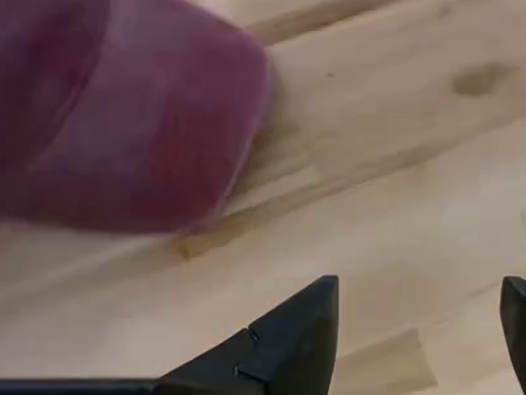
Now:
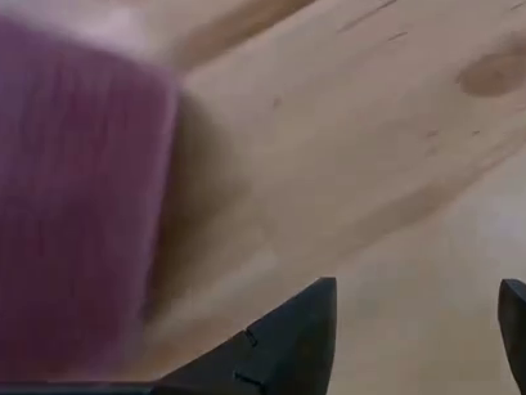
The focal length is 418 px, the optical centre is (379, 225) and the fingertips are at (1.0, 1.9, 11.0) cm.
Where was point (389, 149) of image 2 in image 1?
[400, 119]
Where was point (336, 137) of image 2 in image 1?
[367, 104]
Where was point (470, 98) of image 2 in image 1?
[456, 96]
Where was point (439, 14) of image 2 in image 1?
[444, 38]
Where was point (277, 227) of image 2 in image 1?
[321, 154]
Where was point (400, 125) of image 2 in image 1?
[409, 105]
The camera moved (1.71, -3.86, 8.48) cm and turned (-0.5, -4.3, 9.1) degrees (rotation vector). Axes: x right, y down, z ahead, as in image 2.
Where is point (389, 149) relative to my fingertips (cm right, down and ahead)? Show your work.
Same point in image 1: (400, 119)
Lens distortion: small
Corrected for the turn = (400, 119) rotated by (0.5, 4.3, -9.1) degrees = (414, 110)
Shift in y = 110 - 149 = -39 px
Pixels from centre = 110 - 225 = -115 px
Depth = (focal length × move down - pixels from centre × move ahead) / shift = (418 × (-3.86) - (-115) × 8.48) / (-39) = (-1613.48 - (-975.2)) / (-39) = -638.28 / (-39) = 16.4 cm
Right of the camera = (x - centre x) × depth / focal length = (389 - 379) × 16.4 / 418 = 0.4 cm
Down from the camera = (y - centre y) × depth / focal length = (149 - 225) × 16.4 / 418 = -3.0 cm
From the fingertips = (right, down, depth) - fingertips = (0.4, -3.0, 16.4) - (1.0, 1.9, 11.0) = (-0.6, -4.9, 5.4) cm
Between the fingers? no
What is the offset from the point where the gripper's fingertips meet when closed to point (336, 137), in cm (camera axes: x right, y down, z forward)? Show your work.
Same point in image 1: (367, 104)
Lens distortion: small
Corrected for the turn = (367, 104) rotated by (0.5, 4.3, -9.1) degrees = (379, 101)
Shift in x = 379 - 336 = 43 px
Pixels from centre = 379 - 379 = 0 px
Depth = (focal length × move right - pixels from centre × move ahead) / shift = (418 × 1.71 - 0 × 8.48) / 43 = (714.78 - 0) / 43 = 714.78 / 43 = 16.6 cm
Right of the camera = (x - centre x) × depth / focal length = (336 - 379) × 16.6 / 418 = -1.7 cm
Down from the camera = (y - centre y) × depth / focal length = (137 - 225) × 16.6 / 418 = -3.5 cm
From the fingertips = (right, down, depth) - fingertips = (-1.7, -3.5, 16.6) - (1.0, 1.9, 11.0) = (-2.7, -5.4, 5.6) cm
Between the fingers? no
